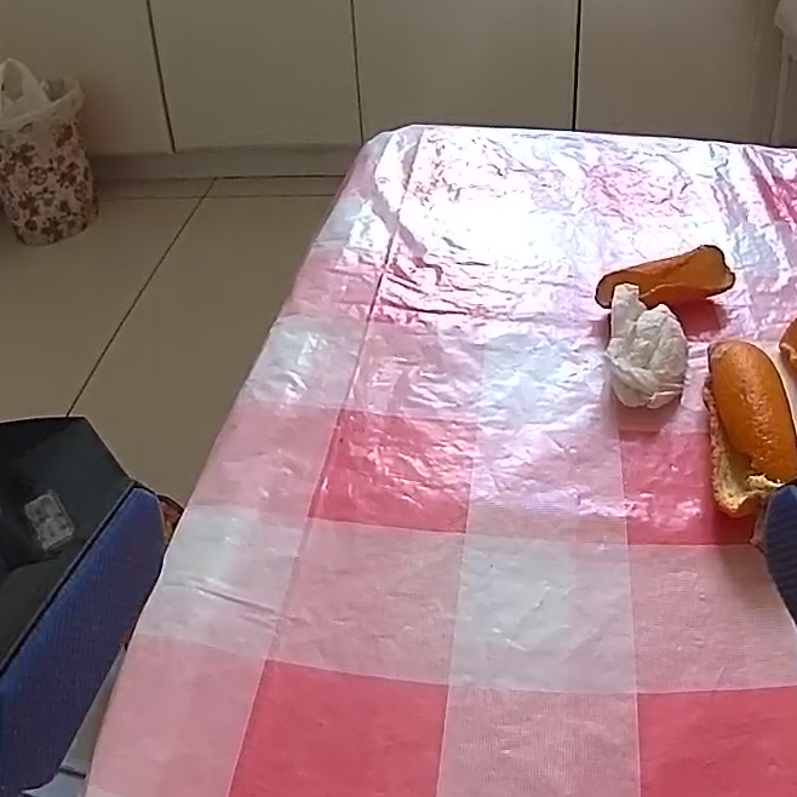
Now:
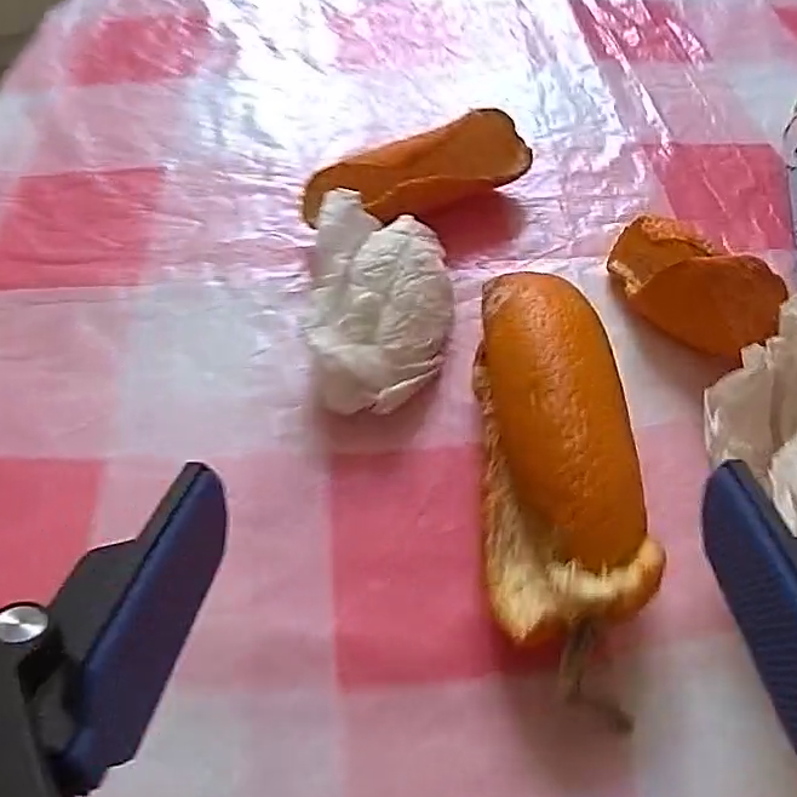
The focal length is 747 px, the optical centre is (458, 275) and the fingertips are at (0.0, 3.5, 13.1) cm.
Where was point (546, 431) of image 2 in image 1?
[748, 413]
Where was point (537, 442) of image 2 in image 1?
[742, 419]
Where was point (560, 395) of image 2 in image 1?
[756, 394]
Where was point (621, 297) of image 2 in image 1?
[788, 362]
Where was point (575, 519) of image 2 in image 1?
[764, 456]
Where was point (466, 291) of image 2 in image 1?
[695, 353]
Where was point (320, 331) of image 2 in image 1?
[619, 359]
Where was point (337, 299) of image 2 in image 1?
[627, 345]
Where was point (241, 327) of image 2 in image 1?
[558, 360]
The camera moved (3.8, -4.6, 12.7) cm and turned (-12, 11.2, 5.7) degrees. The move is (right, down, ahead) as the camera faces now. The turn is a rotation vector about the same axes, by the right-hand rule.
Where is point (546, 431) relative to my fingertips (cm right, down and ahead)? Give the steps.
In image 1: (748, 413)
Lens distortion: large, but it mostly cancels out here
With the camera's turn undone = (748, 413) rotated by (12, -11.2, -5.7) degrees = (591, 231)
Disparity in y = 231 − 431 = -200 px
Pixels from centre = 231 − 275 = -44 px
Depth = (focal length × move down − pixels from centre × move ahead) ÷ disparity = (747 × (-4.6) − (-44) × 12.7) ÷ (-200) = (-3436.2 − (-558.8)) ÷ (-200) = -2877.4 ÷ (-200) = 14.4 cm
Right of the camera = (x − centre x) × depth ÷ focal length = (546 − 458) × 14.4 ÷ 747 = 1.7 cm
Down from the camera = (y − centre y) × depth ÷ focal length = (431 − 275) × 14.4 ÷ 747 = 3.0 cm
From the fingertips = (right, down, depth) − fingertips = (1.7, 3.0, 14.4) − (0.0, 3.5, 13.1) = (1.7, -0.5, 1.3) cm
Would the fingertips close on that exact spot? maybe
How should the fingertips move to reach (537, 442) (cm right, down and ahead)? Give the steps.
In image 1: (742, 419)
Lens distortion: large, but it mostly cancels out here
With the camera's turn undone = (742, 419) rotated by (12, -11.2, -5.7) degrees = (586, 237)
Disparity in y = 237 − 442 = -205 px
Pixels from centre = 237 − 275 = -38 px
Depth = (focal length × move down − pixels from centre × move ahead) ÷ disparity = (747 × (-4.6) − (-38) × 12.7) ÷ (-205) = (-3436.2 − (-482.6)) ÷ (-205) = -2953.6 ÷ (-205) = 14.4 cm
Right of the camera = (x − centre x) × depth ÷ focal length = (537 − 458) × 14.4 ÷ 747 = 1.5 cm
Down from the camera = (y − centre y) × depth ÷ focal length = (442 − 275) × 14.4 ÷ 747 = 3.2 cm
From the fingertips = (right, down, depth) − fingertips = (1.5, 3.2, 14.4) − (0.0, 3.5, 13.1) = (1.5, -0.3, 1.3) cm
Would the fingertips close on that exact spot? maybe
